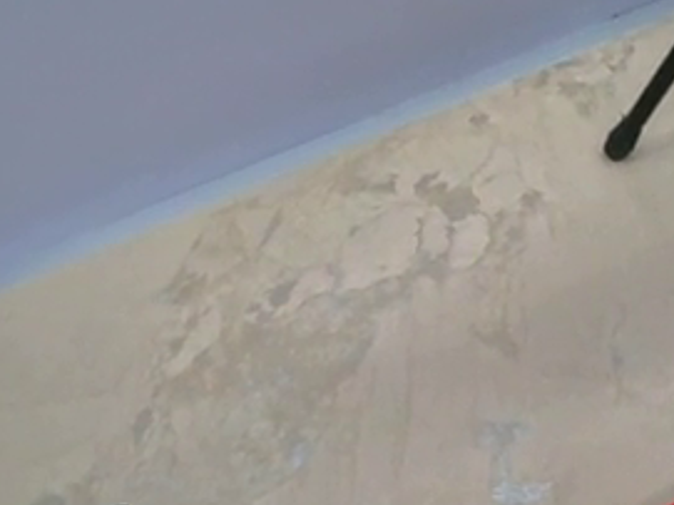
> What's the z-distance of the spot at (43, 155) from the camera? Roughly is fine.
656 millimetres
> What is the distance between the spot at (317, 421) and the spot at (237, 439), measured point to point? Roughly is fine.
46 millimetres
> I need the actual distance from the spot at (555, 491) to the spot at (473, 8), not the on-screen one. Roughly is fine.
350 millimetres
> Is the distance from the camera to the spot at (473, 8) greater than the distance to the spot at (317, 421)?
Yes
> Give me the range from the camera to the spot at (555, 491). Roughly is fine.
493 millimetres
> Depth of the spot at (170, 220) from the viewer? Roughly is fine.
672 millimetres
